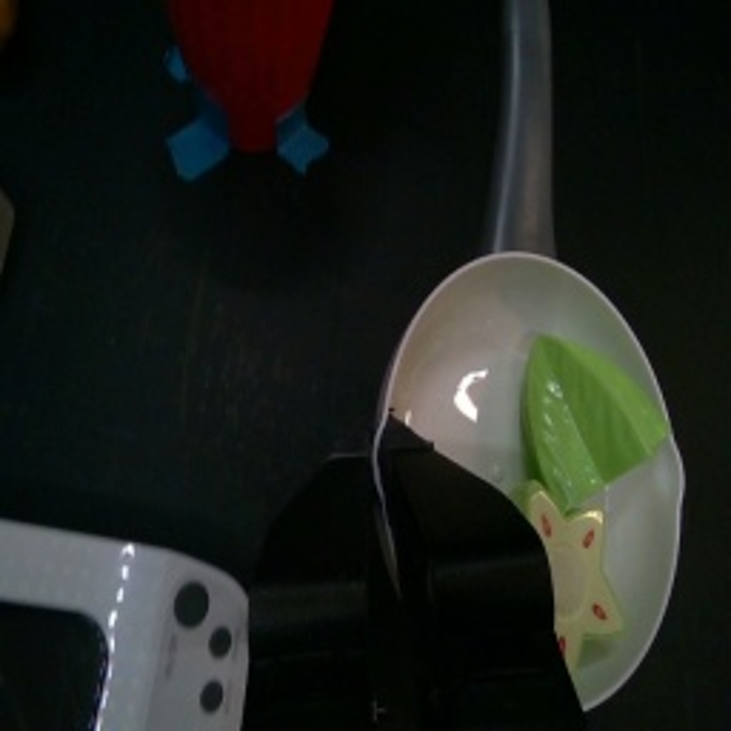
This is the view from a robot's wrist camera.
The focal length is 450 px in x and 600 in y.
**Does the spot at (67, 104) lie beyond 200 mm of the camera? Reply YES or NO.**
YES

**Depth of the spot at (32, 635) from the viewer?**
Around 186 mm

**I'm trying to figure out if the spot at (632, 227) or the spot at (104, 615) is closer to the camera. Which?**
The spot at (104, 615)

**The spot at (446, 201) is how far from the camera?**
Around 262 mm

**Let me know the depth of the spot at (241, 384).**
Around 222 mm

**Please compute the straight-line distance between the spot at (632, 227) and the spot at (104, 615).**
Around 322 mm

